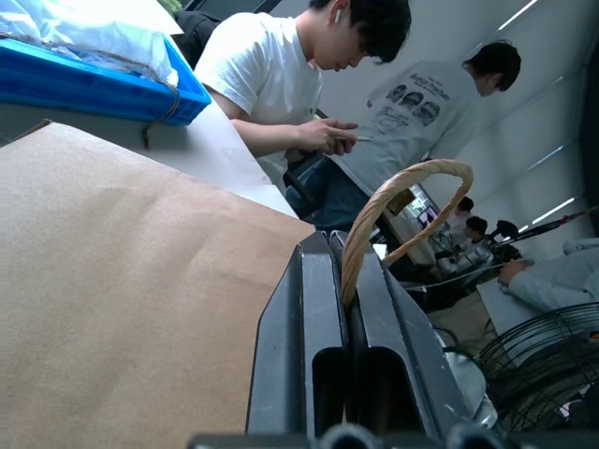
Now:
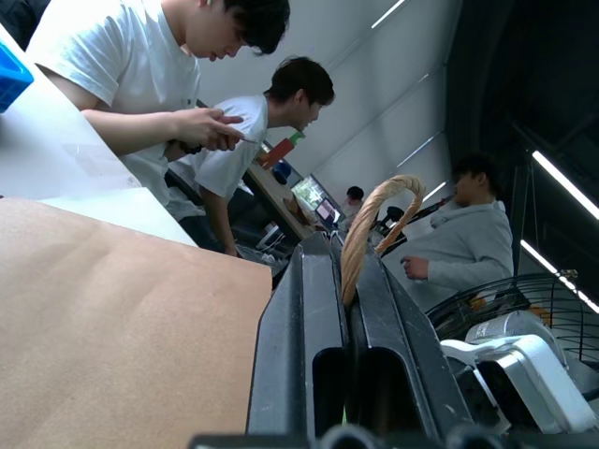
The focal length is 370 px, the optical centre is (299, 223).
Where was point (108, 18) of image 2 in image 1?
[255, 43]
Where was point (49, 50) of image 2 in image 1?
[210, 71]
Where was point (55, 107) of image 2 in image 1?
[215, 118]
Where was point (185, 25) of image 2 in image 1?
[314, 43]
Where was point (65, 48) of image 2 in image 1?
[222, 69]
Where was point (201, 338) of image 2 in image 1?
hidden
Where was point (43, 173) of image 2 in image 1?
[211, 171]
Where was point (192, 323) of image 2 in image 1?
hidden
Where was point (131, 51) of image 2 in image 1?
[270, 70]
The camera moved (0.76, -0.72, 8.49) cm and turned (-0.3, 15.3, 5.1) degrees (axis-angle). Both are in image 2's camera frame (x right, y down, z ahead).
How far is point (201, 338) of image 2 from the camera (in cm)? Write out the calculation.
Same point in image 1: hidden, so can't triangulate
Depth ≈ 23.4 cm
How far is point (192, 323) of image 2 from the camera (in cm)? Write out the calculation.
Same point in image 1: hidden, so can't triangulate
Depth ≈ 24.0 cm
